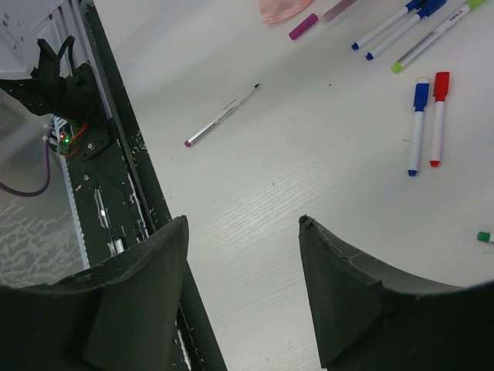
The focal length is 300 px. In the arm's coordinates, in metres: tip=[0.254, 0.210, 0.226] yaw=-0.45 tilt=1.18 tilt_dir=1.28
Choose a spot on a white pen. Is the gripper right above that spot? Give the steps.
White pen: at (230, 108)
Where the gripper would land: (313, 246)
Error right in the image: about -0.104 m
Error up in the image: about 0.193 m
Image right, in the arm's axes = (cos(yaw), sin(yaw)) = (cos(-0.45), sin(-0.45)) = (0.900, -0.435)
Image up, in the arm's axes = (-sin(yaw), cos(yaw)) = (0.435, 0.900)
Move = error right * image right + error up * image up = -0.104 * (0.900, -0.435) + 0.193 * (0.435, 0.900) = (-0.010, 0.219) m
New position = tip + move = (0.254, 0.210) + (-0.010, 0.219) = (0.244, 0.429) m
Length of the move = sqrt((-0.010)^2 + 0.219^2) = 0.219 m
Lined up (within 0.02 m)? 0.219 >= 0.02, so no
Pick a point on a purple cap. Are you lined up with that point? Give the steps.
Purple cap: at (312, 18)
Where the gripper would land: (313, 246)
Error right in the image: about 0.019 m
Error up in the image: about 0.298 m
Image right, in the arm's axes = (cos(yaw), sin(yaw)) = (cos(-0.45), sin(-0.45)) = (0.900, -0.435)
Image up, in the arm's axes = (-sin(yaw), cos(yaw)) = (0.435, 0.900)
Move = error right * image right + error up * image up = 0.019 * (0.900, -0.435) + 0.298 * (0.435, 0.900) = (0.147, 0.260) m
New position = tip + move = (0.254, 0.210) + (0.147, 0.260) = (0.401, 0.470) m
Length of the move = sqrt(0.147^2 + 0.260^2) = 0.299 m
Lined up (within 0.02 m)? 0.299 >= 0.02, so no
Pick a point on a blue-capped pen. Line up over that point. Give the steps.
Blue-capped pen: at (388, 22)
Where the gripper would land: (313, 246)
Error right in the image: about 0.109 m
Error up in the image: about 0.262 m
Image right, in the arm's axes = (cos(yaw), sin(yaw)) = (cos(-0.45), sin(-0.45)) = (0.900, -0.435)
Image up, in the arm's axes = (-sin(yaw), cos(yaw)) = (0.435, 0.900)
Move = error right * image right + error up * image up = 0.109 * (0.900, -0.435) + 0.262 * (0.435, 0.900) = (0.212, 0.188) m
New position = tip + move = (0.254, 0.210) + (0.212, 0.188) = (0.466, 0.398) m
Length of the move = sqrt(0.212^2 + 0.188^2) = 0.283 m
Lined up before moving (within 0.02 m)? 0.283 >= 0.02, so no
